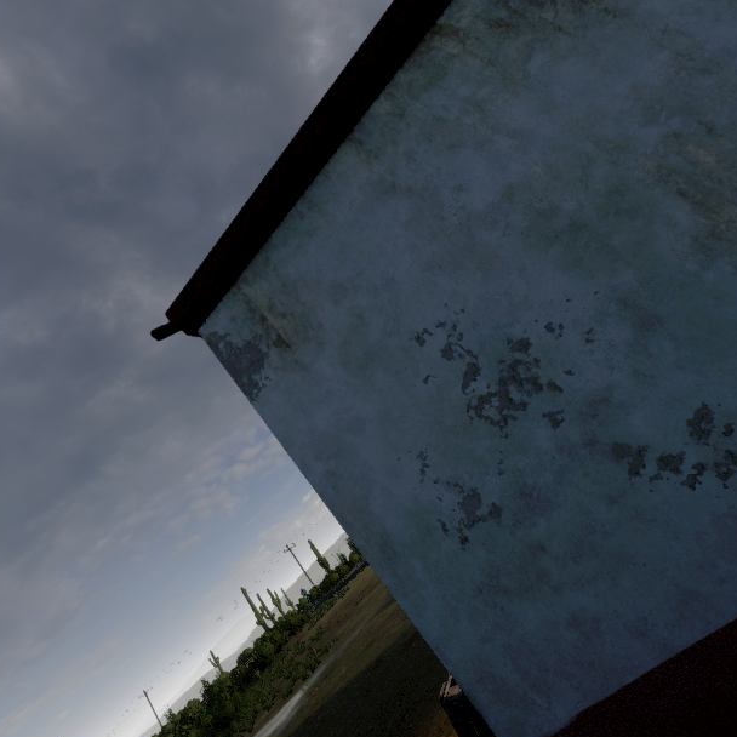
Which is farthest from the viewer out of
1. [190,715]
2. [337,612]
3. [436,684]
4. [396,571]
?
[190,715]

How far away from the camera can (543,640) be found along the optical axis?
6.37 ft

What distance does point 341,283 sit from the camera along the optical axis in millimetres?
2457

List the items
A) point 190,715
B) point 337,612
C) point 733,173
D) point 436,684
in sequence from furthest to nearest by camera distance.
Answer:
point 190,715, point 337,612, point 436,684, point 733,173

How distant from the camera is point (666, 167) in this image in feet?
5.89

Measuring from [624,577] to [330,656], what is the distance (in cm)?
1770

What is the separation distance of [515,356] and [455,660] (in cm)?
168

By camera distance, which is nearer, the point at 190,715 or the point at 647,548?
the point at 647,548

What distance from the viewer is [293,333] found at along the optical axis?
2.59m

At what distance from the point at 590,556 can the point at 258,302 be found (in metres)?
2.45

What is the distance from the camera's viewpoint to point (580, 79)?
195 cm

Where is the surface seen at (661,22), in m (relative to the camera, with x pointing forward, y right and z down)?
(1.82, 1.40, -1.66)

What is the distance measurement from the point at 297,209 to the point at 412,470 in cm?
185

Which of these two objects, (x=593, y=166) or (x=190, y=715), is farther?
(x=190, y=715)

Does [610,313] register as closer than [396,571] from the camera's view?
Yes

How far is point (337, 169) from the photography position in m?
2.49

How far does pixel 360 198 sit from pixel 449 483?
1.79 meters

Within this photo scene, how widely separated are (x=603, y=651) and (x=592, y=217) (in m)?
2.11

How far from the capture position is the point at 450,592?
2130 mm

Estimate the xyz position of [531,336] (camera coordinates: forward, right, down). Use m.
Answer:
(2.00, 0.85, -0.17)

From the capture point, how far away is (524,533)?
1.99 m

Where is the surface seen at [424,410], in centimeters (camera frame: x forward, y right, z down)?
(222, 32, 24)

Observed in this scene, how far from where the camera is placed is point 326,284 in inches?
98.4
